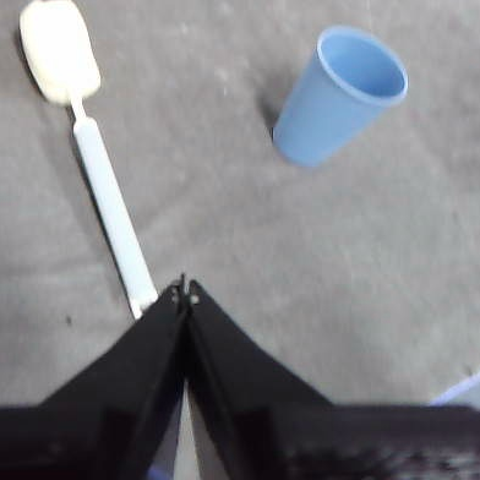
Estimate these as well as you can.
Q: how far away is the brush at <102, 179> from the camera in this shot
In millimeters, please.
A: 411 millimeters
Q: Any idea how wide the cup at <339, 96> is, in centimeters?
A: 6.9 centimeters
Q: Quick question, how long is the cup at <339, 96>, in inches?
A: 4.8 inches
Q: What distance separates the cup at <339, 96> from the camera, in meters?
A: 0.428 meters
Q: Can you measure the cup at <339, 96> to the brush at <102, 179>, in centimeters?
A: 19.2 centimeters
